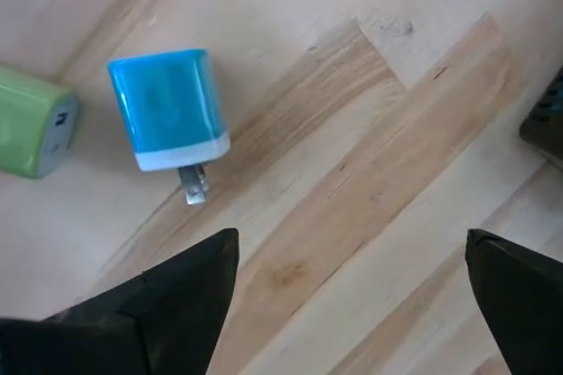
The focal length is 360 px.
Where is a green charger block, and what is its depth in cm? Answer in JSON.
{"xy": [21, 110], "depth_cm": 9.9}
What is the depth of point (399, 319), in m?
0.201
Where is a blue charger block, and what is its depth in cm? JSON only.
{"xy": [163, 82], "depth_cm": 10.4}
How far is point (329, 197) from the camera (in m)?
0.164
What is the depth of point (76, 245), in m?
0.142
